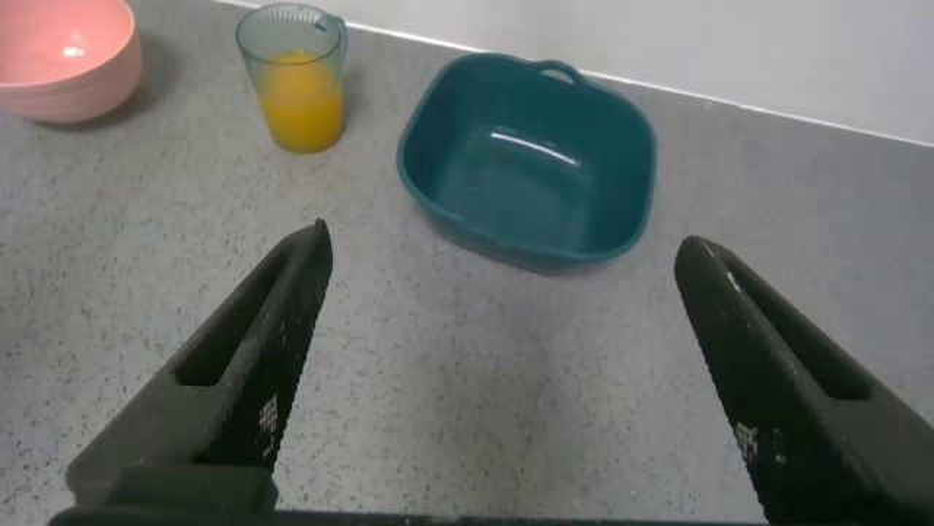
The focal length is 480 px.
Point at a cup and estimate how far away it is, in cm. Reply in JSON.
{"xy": [294, 78], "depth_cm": 38.8}
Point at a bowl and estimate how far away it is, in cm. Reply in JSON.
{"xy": [62, 60], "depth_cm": 45.5}
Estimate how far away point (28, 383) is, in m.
0.328
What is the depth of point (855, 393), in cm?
7.8
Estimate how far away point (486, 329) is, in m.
0.397
